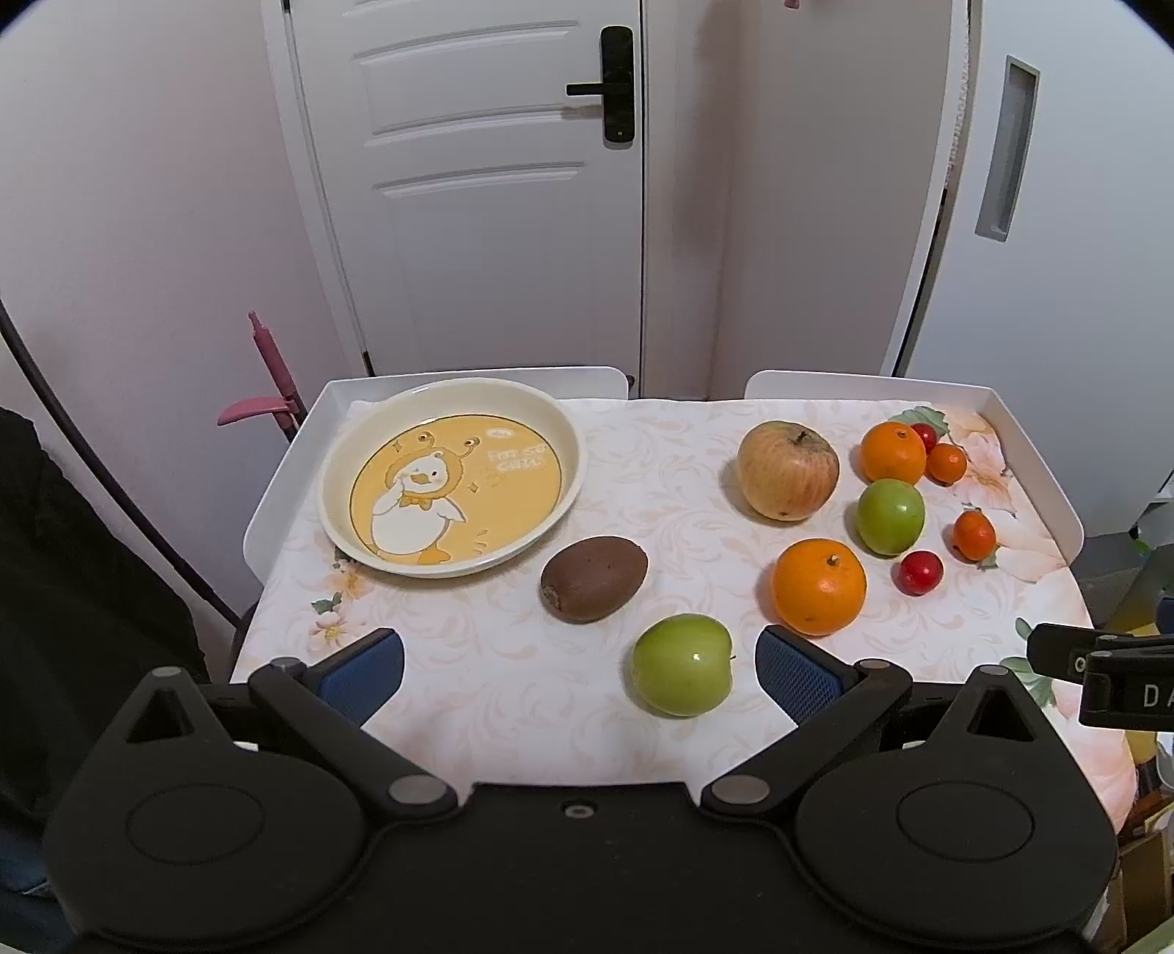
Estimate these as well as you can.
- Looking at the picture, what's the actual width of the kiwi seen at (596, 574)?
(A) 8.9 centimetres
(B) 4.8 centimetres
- (B)
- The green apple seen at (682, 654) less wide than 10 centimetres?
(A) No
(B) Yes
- (B)
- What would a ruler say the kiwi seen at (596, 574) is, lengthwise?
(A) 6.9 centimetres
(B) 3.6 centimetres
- (A)
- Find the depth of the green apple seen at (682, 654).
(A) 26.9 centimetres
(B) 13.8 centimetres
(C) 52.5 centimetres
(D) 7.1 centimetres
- (A)
